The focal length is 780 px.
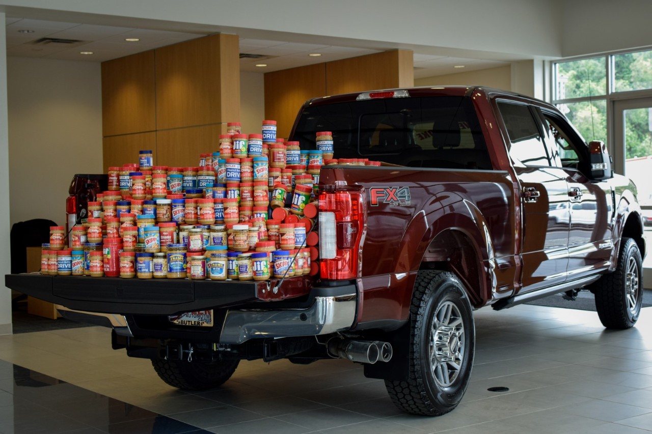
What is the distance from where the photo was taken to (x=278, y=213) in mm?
3596

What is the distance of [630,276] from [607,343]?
82 cm

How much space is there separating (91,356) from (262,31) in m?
4.67

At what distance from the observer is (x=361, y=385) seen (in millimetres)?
4805

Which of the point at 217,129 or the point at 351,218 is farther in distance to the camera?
the point at 217,129

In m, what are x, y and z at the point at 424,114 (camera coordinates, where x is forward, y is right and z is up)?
(4.83, 0.61, 0.63)

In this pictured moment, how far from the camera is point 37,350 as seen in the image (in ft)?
21.5

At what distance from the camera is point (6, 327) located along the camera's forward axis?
746 cm

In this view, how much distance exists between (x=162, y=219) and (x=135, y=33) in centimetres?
642

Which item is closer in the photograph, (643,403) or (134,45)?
(643,403)

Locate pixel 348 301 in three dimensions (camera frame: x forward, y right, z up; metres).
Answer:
(3.38, 0.10, -0.37)

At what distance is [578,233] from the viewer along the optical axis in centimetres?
553

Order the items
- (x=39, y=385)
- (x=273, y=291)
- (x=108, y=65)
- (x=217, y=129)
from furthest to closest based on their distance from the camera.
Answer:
(x=108, y=65) → (x=217, y=129) → (x=39, y=385) → (x=273, y=291)

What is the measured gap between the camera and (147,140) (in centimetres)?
1108

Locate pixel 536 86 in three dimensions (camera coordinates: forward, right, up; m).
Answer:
(12.31, 3.32, 2.06)

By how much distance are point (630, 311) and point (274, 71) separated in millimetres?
8564

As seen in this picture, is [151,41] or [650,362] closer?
[650,362]

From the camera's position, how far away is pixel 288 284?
3297 millimetres

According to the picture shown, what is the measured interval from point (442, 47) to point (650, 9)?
2.82 metres

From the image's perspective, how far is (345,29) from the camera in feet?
32.2

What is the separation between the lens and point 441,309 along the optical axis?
4062mm

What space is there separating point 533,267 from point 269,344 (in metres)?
2.12

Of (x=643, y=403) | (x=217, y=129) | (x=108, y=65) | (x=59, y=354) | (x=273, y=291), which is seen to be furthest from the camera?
(x=108, y=65)
